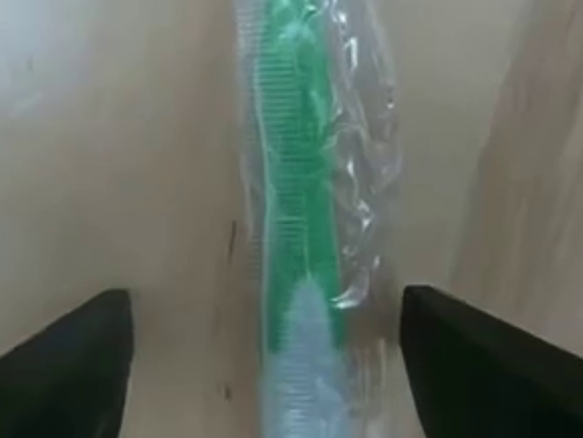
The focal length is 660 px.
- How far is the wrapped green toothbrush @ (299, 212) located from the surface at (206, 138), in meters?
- 0.018 m
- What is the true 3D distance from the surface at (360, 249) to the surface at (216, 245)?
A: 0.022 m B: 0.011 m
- A
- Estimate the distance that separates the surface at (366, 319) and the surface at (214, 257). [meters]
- 0.026 m
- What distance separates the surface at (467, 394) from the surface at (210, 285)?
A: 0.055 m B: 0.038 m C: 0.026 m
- B
